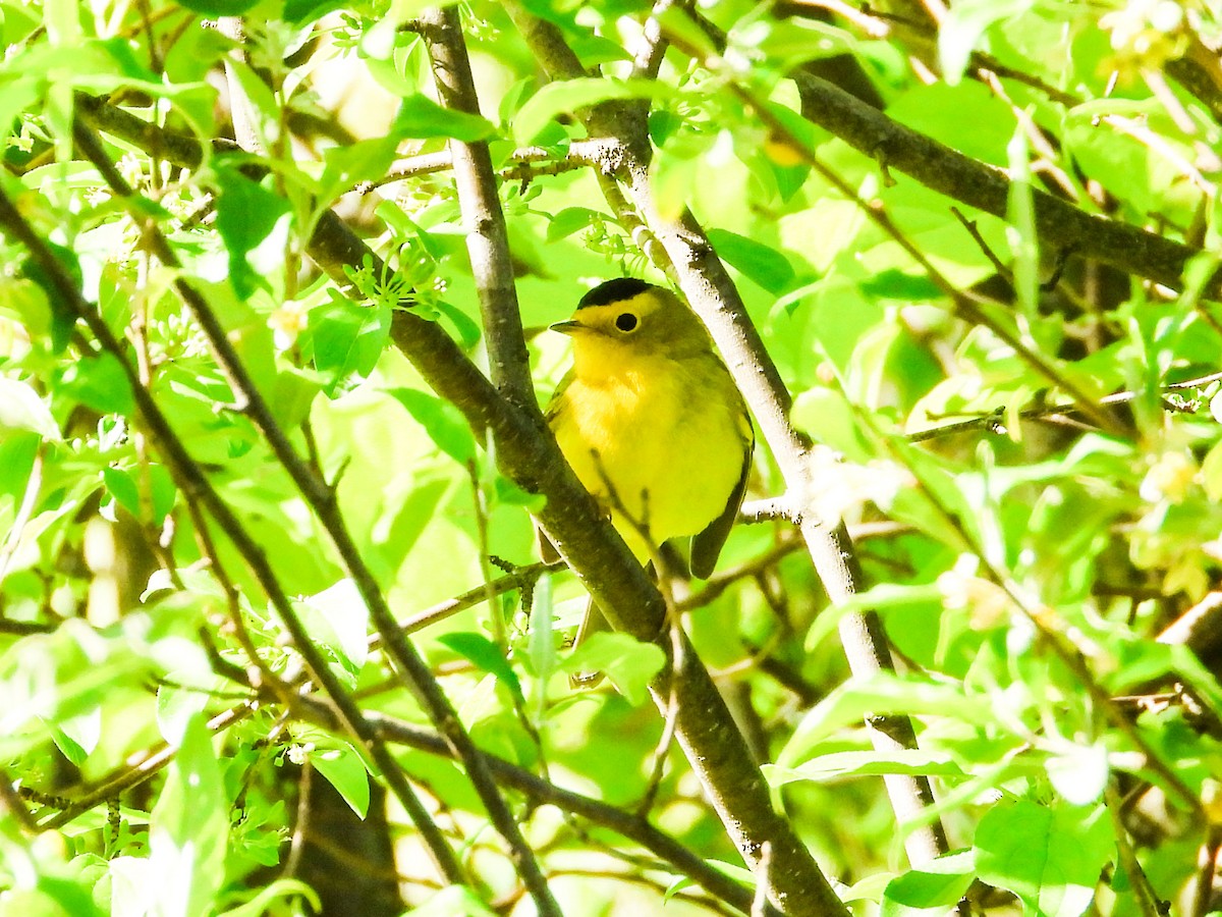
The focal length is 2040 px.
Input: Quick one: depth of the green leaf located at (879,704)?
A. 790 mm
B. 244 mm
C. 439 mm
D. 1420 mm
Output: C. 439 mm
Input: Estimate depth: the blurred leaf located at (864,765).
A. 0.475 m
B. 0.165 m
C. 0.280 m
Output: A. 0.475 m
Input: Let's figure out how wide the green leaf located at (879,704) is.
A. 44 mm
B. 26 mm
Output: B. 26 mm
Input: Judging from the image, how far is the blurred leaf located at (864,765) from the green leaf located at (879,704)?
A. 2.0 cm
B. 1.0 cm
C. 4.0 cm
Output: C. 4.0 cm
